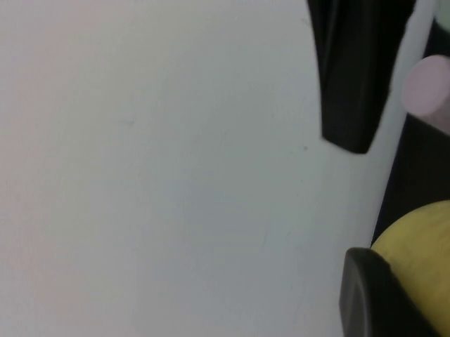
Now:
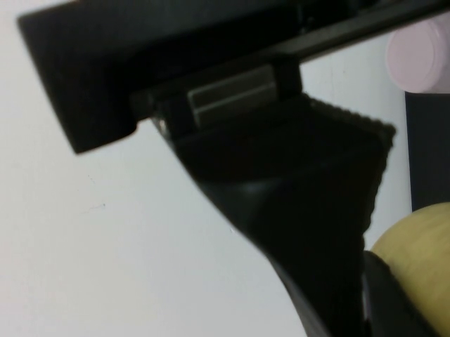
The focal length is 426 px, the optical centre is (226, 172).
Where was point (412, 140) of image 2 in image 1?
[392, 181]
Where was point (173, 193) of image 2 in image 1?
[188, 141]
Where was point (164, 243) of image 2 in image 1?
[166, 180]
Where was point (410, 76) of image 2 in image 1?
[415, 102]
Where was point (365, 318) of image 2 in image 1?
on the gripper
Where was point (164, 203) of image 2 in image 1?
[178, 147]
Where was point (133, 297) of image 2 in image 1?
[123, 214]
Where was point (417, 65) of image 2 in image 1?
[423, 94]
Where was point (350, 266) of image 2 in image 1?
on the gripper
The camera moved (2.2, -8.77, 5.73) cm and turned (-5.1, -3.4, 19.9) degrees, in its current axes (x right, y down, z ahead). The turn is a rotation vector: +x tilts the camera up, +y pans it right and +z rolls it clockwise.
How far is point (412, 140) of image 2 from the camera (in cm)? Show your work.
In image 1: (392, 181)
Lens distortion: small
Without the rotation = (392, 181) rotated by (5.1, 3.4, -19.9) degrees = (409, 80)
Parallax in y = 80 − 140 = -60 px
Pixels from centre = 80 − 172 = -92 px
Depth = (focal length × move down − pixels from centre × move ahead) ÷ parallax = (426 × (-8.77) − (-92) × 5.73) ÷ (-60) = (-3736.02 − (-527.16)) ÷ (-60) = -3208.86 ÷ (-60) = 53.5 cm
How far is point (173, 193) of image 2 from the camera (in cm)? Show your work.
In image 1: (188, 141)
Lens distortion: small
Without the rotation = (188, 141) rotated by (5.1, 3.4, -19.9) degrees = (198, 114)
Parallax in y = 114 − 193 = -79 px
Pixels from centre = 114 − 172 = -58 px
Depth = (focal length × move down − pixels from centre × move ahead) ÷ parallax = (426 × (-8.77) − (-58) × 5.73) ÷ (-79) = (-3736.02 − (-332.34)) ÷ (-79) = -3403.68 ÷ (-79) = 43.1 cm
